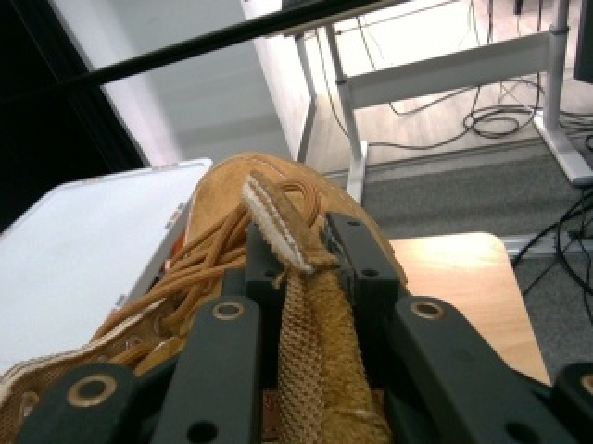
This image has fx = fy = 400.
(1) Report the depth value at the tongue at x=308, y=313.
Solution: The range from the camera to the tongue at x=308, y=313 is 7.8cm.
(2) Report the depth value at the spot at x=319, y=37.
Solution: The range from the camera to the spot at x=319, y=37 is 231.2cm.
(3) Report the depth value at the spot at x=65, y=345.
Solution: The range from the camera to the spot at x=65, y=345 is 25.6cm.
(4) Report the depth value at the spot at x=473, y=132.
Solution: The range from the camera to the spot at x=473, y=132 is 179.3cm.
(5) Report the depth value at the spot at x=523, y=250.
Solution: The range from the camera to the spot at x=523, y=250 is 122.4cm.
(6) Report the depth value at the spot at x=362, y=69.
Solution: The range from the camera to the spot at x=362, y=69 is 168.0cm.
